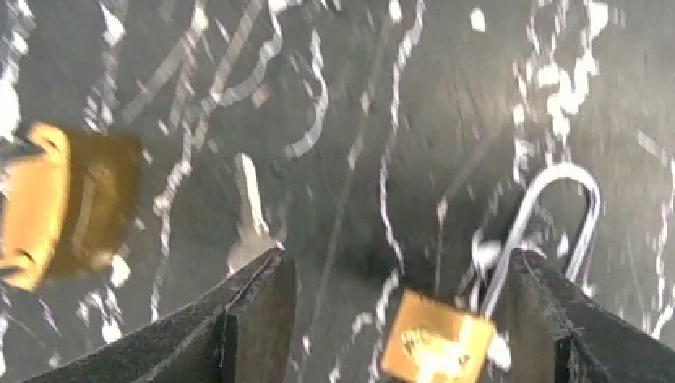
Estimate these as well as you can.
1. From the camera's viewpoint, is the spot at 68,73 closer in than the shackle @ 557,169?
no
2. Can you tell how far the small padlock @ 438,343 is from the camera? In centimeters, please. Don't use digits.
twenty-one centimetres
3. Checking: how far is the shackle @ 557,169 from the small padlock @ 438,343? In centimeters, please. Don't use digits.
six centimetres
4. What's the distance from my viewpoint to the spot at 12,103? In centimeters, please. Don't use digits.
twenty-six centimetres
